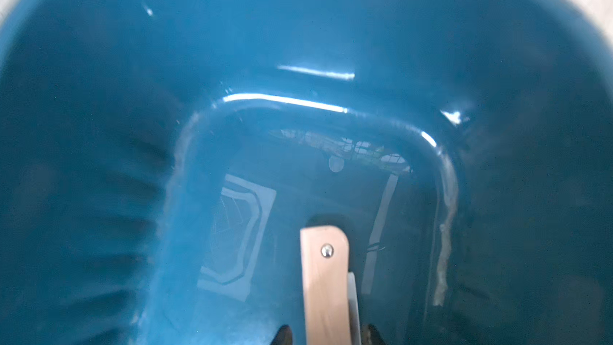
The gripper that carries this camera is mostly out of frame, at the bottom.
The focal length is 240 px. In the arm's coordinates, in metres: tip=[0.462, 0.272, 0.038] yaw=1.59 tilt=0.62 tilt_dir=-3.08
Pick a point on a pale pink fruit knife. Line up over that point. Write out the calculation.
Pale pink fruit knife: pixel (326, 304)
Going straight down, the gripper lands at: (325, 341)
Error right in the image ≈ 0.001 m
Error up in the image ≈ 0.014 m
Image right, in the arm's axes = (cos(yaw), sin(yaw)) = (cos(1.59), sin(1.59)) = (-0.019, 1.000)
Image up, in the arm's axes = (-sin(yaw), cos(yaw)) = (-1.000, -0.019)
Move = error right · image right + error up · image up = 0.001 · (-0.019, 1.000) + 0.014 · (-1.000, -0.019) = (-0.014, 0.001) m
New position = tip + move = (0.462, 0.272) + (-0.014, 0.001) = (0.448, 0.273) m
Length of the move = √((-0.014)² + 0.001²) = 0.014 m
Lined up before the move (within 0.02 m)? 0.014 < 0.02, so yes
